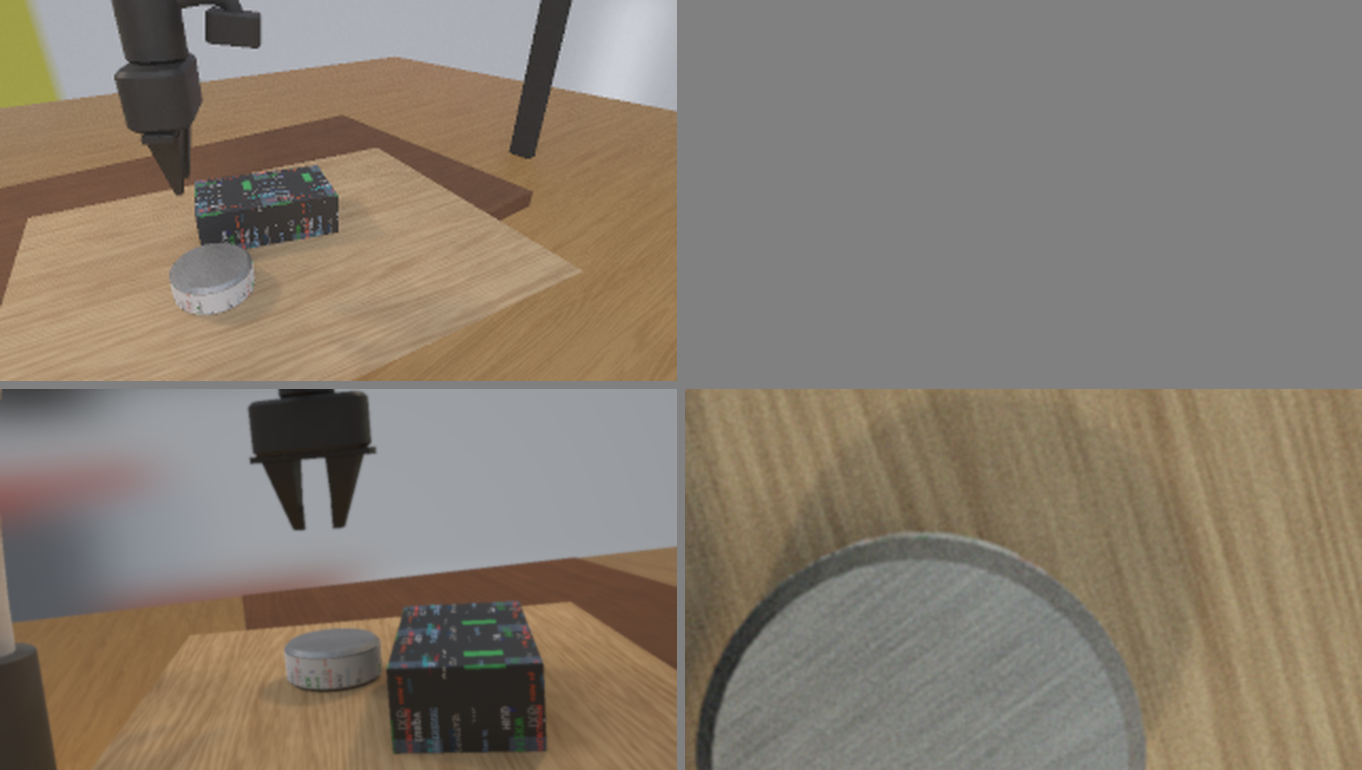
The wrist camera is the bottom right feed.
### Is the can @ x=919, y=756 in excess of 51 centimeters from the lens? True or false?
false

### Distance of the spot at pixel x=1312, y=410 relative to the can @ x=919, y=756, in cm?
My estimate is 10.9 centimeters.

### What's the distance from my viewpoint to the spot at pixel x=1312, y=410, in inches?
Looks like 10.1 inches.

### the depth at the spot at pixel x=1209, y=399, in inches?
It's about 10.0 inches away.

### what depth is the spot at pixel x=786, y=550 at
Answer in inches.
Roughly 9.9 inches.

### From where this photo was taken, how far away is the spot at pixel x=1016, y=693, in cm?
Roughly 22.1 centimeters.

